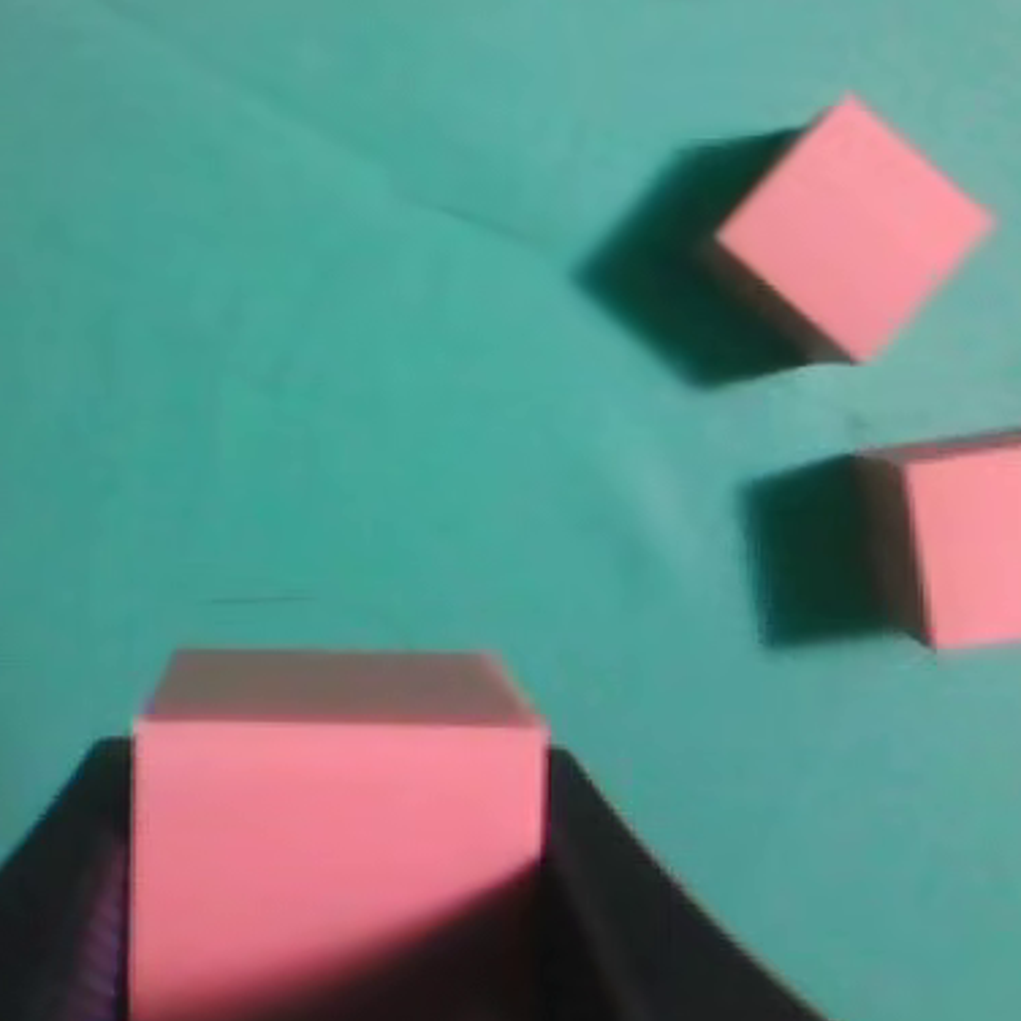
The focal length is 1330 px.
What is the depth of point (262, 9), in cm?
25.1
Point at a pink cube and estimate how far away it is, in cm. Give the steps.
Location: (338, 843)
Endpoints: (131, 881), (533, 887)
Apparent size = √((533 - 131)² + (887 - 881)²) = 402 px
True size ≈ 2.9 cm
Depth = focal length · true size / apparent size = 1330 · 2.9 / 402 = 9.6 cm
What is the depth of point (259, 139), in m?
0.25
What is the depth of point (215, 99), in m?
0.25
